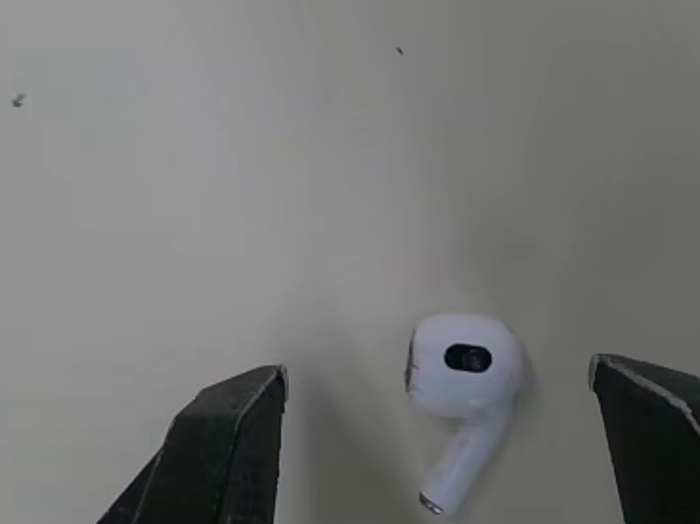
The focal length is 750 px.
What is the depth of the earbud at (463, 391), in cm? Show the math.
True size ≈ 2.7 cm
Endpoints: (463, 314), (463, 500)
Size in the image = 500 − 314 = 186 px
Depth = focal length × true size / size in the image = 750 × 2.7 / 186 = 10.9 cm
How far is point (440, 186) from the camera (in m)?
0.106
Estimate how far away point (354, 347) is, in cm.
10.8
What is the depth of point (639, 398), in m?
0.090
